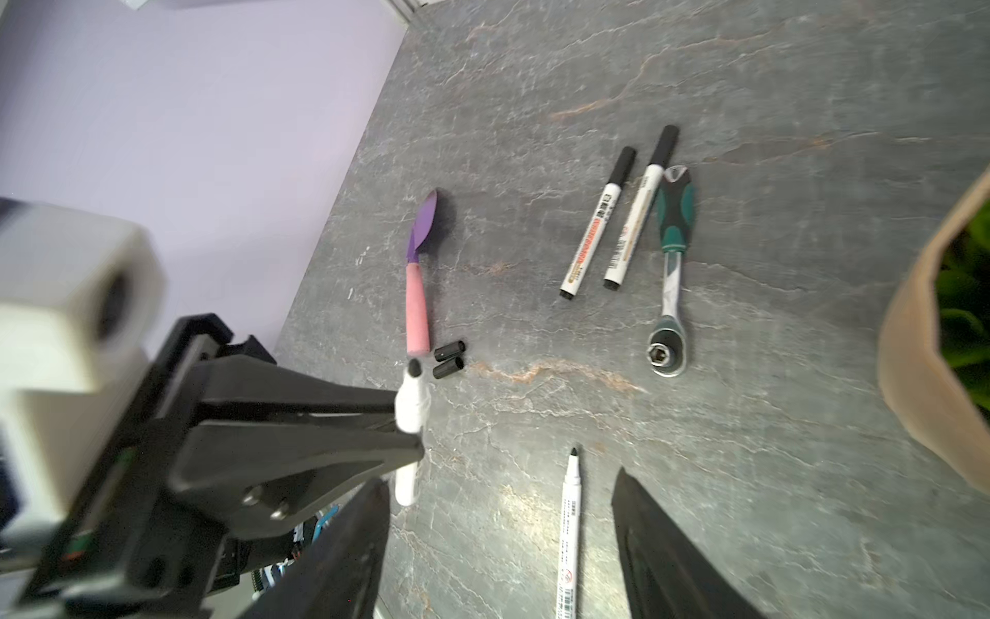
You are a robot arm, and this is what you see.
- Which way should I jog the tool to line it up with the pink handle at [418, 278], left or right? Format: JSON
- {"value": "left"}
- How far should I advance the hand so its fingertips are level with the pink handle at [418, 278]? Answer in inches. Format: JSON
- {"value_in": 12.4}
